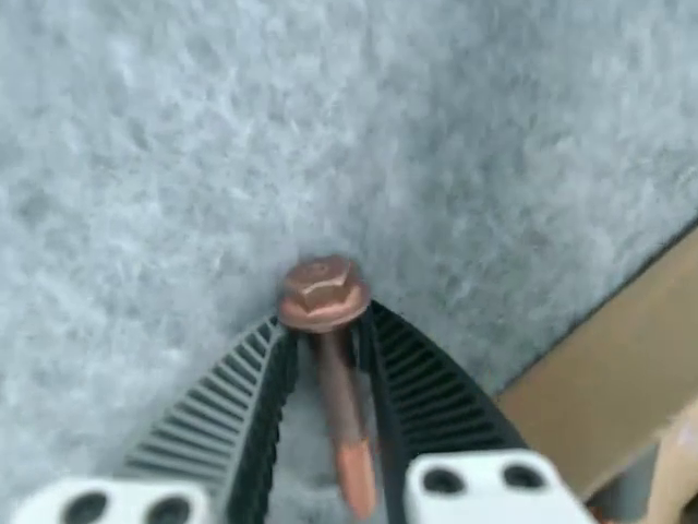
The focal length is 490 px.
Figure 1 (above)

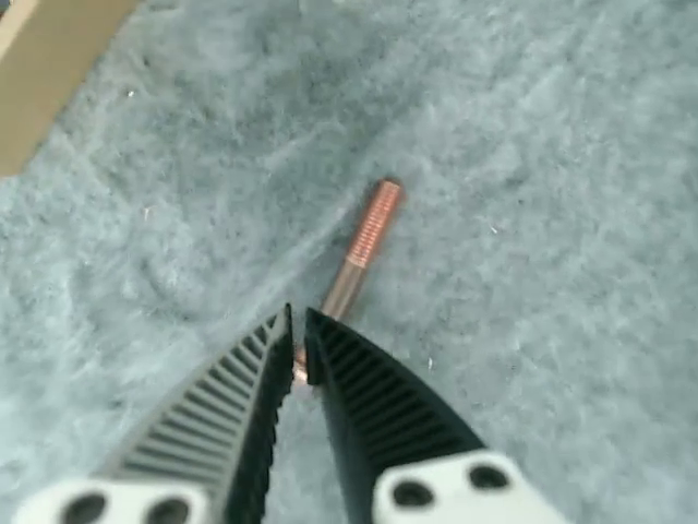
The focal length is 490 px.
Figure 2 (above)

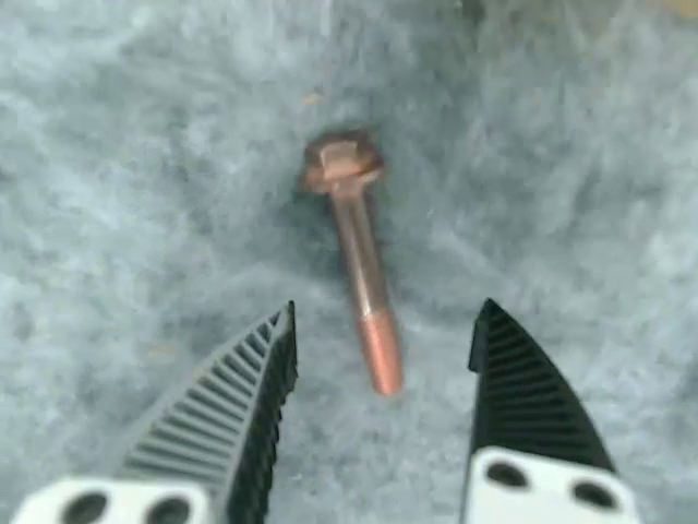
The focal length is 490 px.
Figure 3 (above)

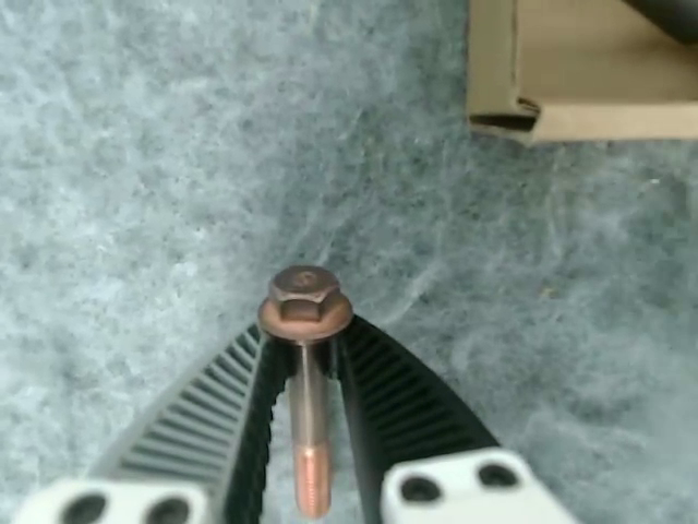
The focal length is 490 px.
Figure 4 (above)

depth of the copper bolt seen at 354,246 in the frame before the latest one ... 5 inches
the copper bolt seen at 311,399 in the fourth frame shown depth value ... 5 inches
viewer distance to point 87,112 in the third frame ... 5 inches
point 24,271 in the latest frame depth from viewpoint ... 6 inches
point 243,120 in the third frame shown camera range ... 5 inches
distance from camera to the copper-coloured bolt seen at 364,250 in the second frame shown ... 7 inches
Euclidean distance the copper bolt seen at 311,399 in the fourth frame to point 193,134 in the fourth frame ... 3 inches
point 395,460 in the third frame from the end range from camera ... 3 inches
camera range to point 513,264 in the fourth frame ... 6 inches
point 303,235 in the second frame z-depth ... 7 inches
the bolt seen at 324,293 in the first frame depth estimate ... 4 inches
